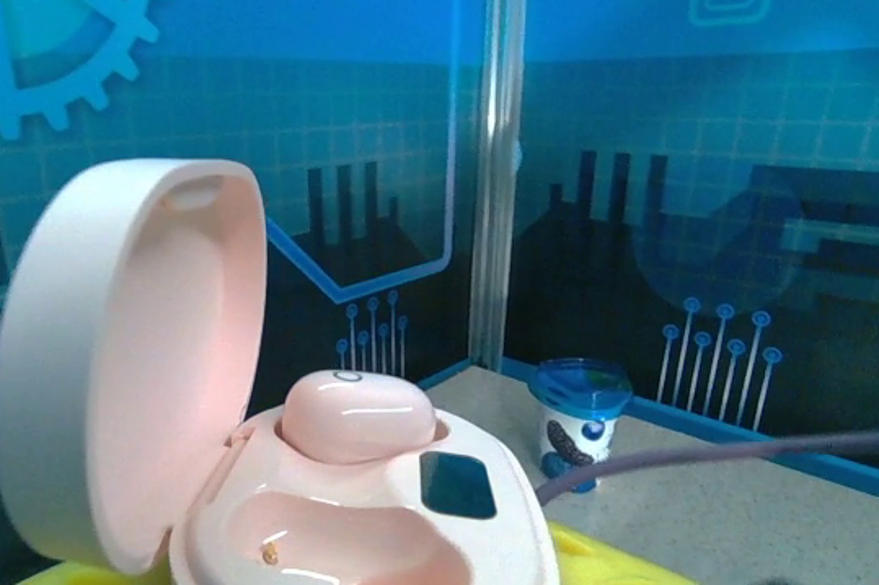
Q1. After rotating the image 180 degrees, does the pink earbud at (348, 417) appear to the left of the blue-lidded cup?
A1. no

Q2. If the robot pushed the blue-lidded cup sideways toward the pink earbud at (348, 417), would it push to the right or left, as seen by the camera?
A2. left

Q3. Making a collage where they overlap and the real depth order is kept, which of the pink earbud at (348, 417) or the blue-lidded cup goes behind?
A3. the blue-lidded cup

Q4. In a camera frame with z pointing forward, is the z-offset from the pink earbud at (348, 417) to the blue-lidded cup positive or negative?
A4. positive

